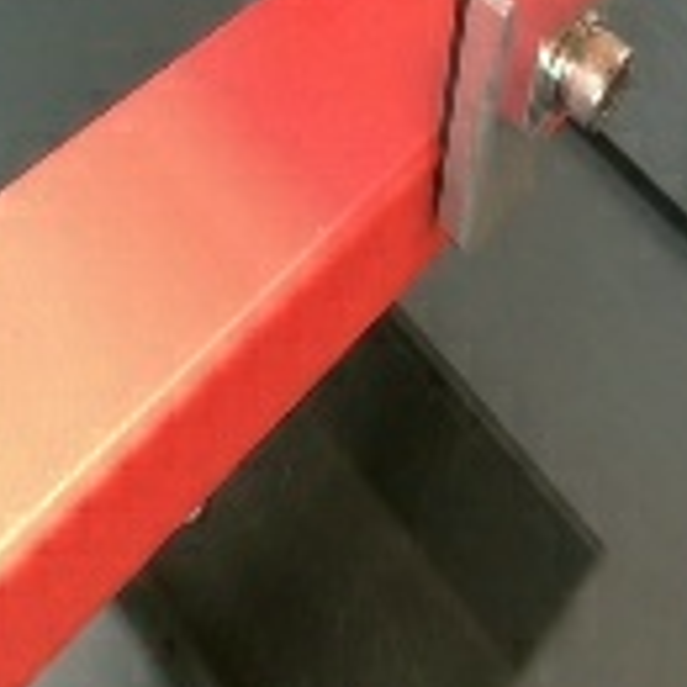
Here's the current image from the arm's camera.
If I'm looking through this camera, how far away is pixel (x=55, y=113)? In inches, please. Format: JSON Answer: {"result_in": 12.7}
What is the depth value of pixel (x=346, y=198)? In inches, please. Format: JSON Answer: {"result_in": 5.4}
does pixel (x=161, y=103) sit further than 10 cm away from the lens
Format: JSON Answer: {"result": true}
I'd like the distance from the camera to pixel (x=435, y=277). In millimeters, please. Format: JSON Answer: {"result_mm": 311}
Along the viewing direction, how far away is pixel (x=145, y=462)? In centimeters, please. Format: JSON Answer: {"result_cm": 12.0}
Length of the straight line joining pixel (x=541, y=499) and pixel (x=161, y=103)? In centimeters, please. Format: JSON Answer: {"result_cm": 14.9}
